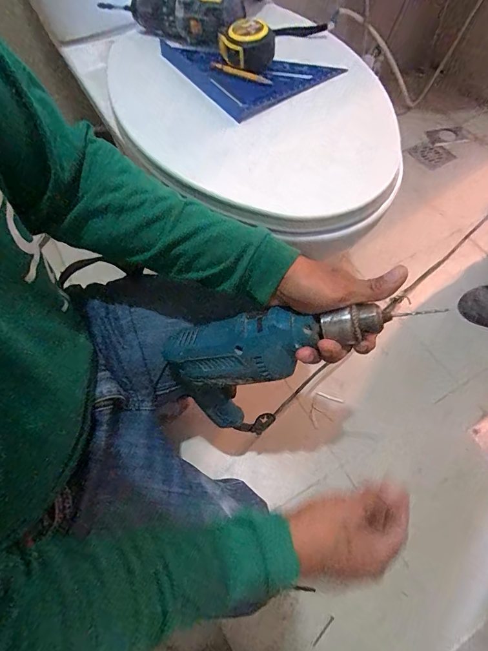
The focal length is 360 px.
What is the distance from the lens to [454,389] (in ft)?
2.38

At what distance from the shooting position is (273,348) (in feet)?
1.21

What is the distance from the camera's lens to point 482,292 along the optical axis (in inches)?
30.20

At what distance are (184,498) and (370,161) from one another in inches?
17.87

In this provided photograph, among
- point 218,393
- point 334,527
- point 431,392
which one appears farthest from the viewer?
point 431,392

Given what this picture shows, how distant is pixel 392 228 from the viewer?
0.92m

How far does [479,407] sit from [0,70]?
83.6 centimetres

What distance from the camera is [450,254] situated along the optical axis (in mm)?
840

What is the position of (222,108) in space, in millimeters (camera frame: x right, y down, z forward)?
(-27, -269, 452)

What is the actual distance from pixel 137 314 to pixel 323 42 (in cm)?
45.3

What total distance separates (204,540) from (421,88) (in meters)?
1.34

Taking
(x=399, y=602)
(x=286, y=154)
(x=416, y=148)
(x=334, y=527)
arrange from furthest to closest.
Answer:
(x=416, y=148), (x=399, y=602), (x=286, y=154), (x=334, y=527)

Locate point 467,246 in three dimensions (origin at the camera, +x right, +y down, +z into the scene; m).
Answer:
(0.526, -0.186, 0.859)

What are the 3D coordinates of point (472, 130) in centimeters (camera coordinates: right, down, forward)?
(65.1, -55.4, 103.7)

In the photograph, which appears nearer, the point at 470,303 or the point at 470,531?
the point at 470,531

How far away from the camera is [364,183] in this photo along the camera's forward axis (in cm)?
39.8

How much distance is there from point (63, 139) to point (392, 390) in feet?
2.21

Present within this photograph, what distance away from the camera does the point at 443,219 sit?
89.3 cm

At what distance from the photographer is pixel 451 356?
75.5 centimetres

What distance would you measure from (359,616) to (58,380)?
565 mm

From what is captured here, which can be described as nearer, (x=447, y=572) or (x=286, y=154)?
(x=286, y=154)

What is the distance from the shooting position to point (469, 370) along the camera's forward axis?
738 mm

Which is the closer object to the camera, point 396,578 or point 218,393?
point 218,393
